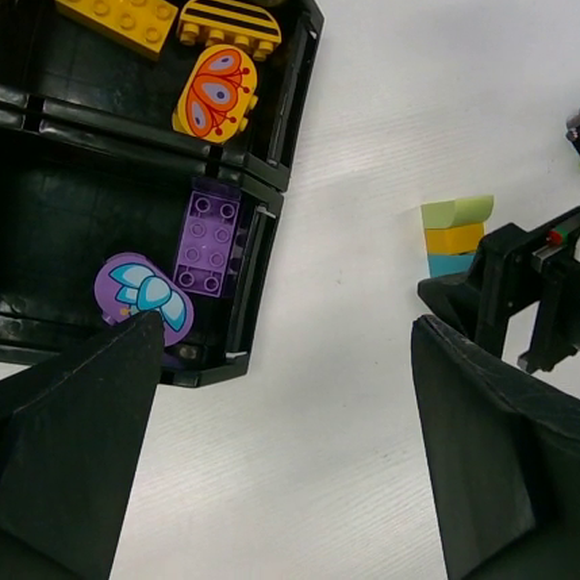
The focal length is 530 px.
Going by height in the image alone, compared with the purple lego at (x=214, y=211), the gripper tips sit lower.
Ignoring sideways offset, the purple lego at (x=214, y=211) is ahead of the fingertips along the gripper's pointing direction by 6.3 in.
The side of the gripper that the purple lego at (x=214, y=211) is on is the left.
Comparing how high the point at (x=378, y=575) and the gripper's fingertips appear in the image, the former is lower.
